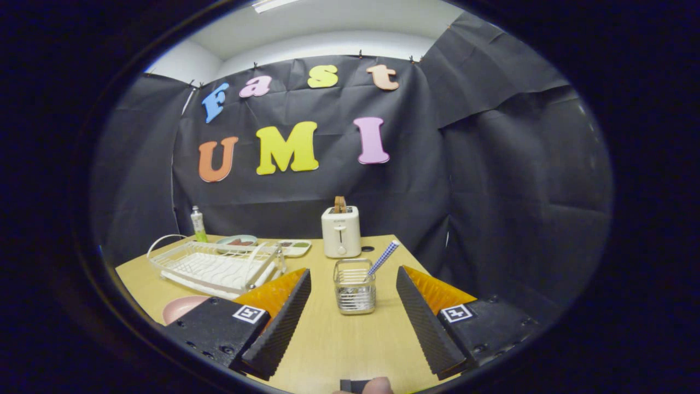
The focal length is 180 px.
Please report the distance between the lens and the surface at [250, 205]. 0.829 m.
Please report the distance between the lens and the surface at [435, 262]. 0.942 m.
Please report the distance between the lens and the surface at [261, 121]. 0.810 m.
Please report the distance between the lens and the surface at [296, 231]. 0.858 m.
